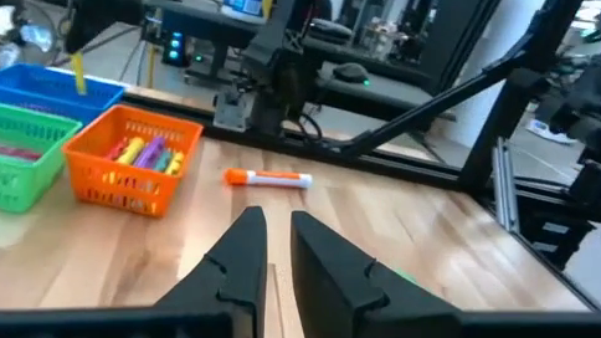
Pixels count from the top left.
If x increases rightward in the image, is the image x of the yellow marker at (133, 150) minus the image x of the orange-white marker at (240, 177) negative or positive?
negative
Suppose the picture is rotated 360 degrees. Which side of the gripper would the yellow marker at (133, 150) then be on, right or left?
left
